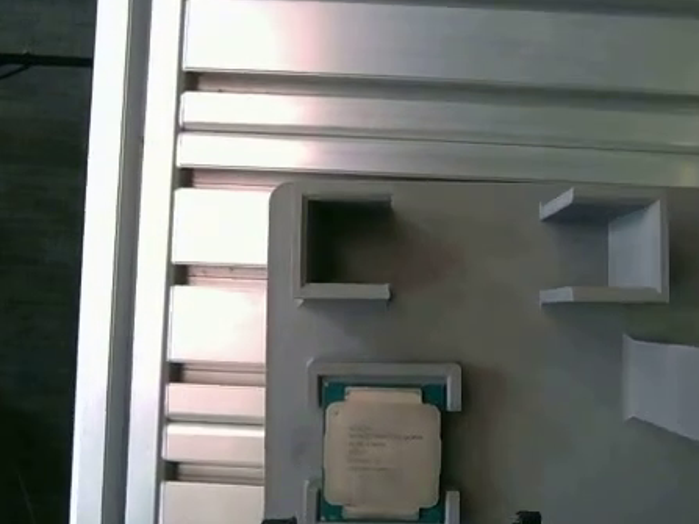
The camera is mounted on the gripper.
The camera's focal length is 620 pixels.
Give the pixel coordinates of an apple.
I can't see the apple here.
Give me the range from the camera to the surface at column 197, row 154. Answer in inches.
10.2 in.
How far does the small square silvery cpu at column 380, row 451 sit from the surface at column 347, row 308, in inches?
2.2 in.
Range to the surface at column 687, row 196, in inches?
9.6 in.
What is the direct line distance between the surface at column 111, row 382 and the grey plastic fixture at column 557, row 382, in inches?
7.1 in.
